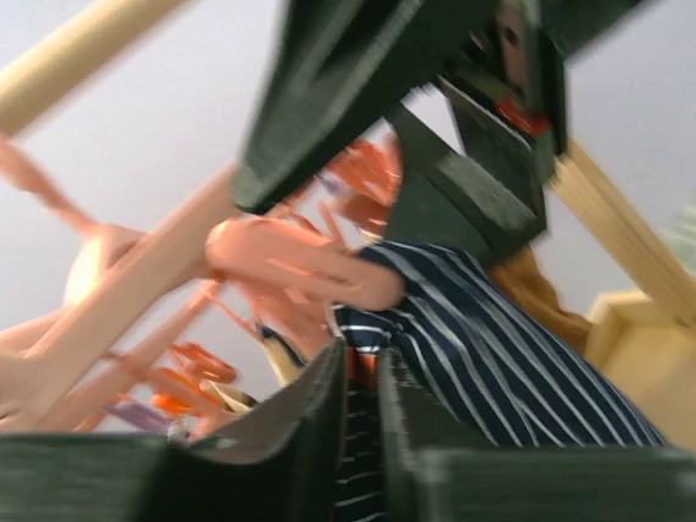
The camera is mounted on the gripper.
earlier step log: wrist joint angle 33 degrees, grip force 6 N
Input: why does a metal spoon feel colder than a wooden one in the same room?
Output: Metal conducts heat away from your hand faster than wood does.
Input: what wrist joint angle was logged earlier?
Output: 33 degrees
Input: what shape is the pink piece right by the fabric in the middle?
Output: It's a long bar with rounded ends.
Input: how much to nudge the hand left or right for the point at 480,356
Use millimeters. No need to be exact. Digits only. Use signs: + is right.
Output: 40
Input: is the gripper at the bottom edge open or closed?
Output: It's slightly open, with a narrow gap between its fingers.
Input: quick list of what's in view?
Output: dark gripper parts, pink plastic frame, striped cloth, wooden pieces
